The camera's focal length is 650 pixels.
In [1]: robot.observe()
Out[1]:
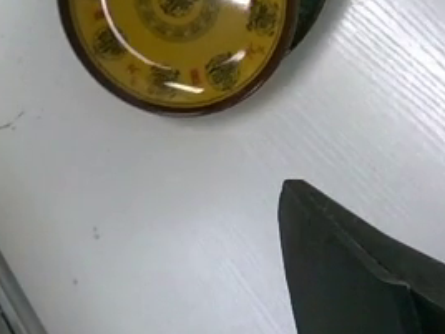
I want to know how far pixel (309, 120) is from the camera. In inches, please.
15.5
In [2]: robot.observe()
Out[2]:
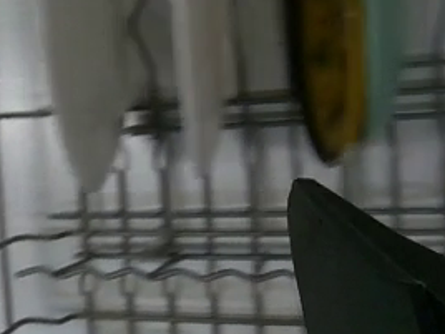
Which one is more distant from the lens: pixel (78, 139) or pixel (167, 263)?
pixel (167, 263)
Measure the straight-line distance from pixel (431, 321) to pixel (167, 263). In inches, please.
14.4
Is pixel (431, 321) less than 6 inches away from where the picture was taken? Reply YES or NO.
YES
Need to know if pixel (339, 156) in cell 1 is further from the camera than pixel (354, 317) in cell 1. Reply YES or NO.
YES
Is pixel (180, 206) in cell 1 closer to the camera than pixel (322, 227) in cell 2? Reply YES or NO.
NO
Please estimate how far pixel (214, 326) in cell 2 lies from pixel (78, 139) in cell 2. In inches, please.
7.1
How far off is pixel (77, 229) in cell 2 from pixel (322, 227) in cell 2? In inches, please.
13.6
